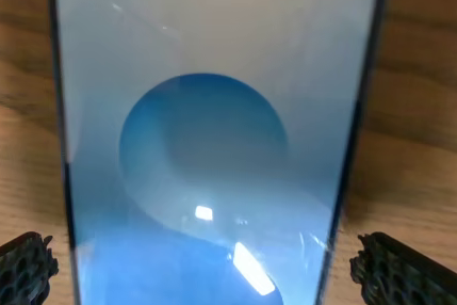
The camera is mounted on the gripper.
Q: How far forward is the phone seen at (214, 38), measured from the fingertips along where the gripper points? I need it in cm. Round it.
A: About 1 cm.
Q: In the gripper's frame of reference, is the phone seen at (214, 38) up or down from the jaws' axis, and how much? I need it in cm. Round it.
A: 6 cm up.
